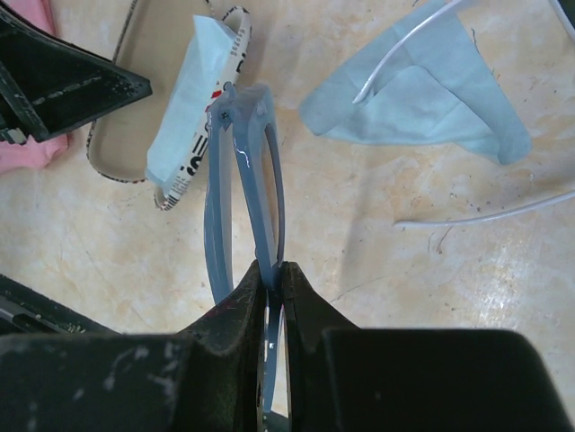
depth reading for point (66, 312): 410 mm
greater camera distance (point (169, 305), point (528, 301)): point (169, 305)
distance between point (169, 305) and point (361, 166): 228 mm
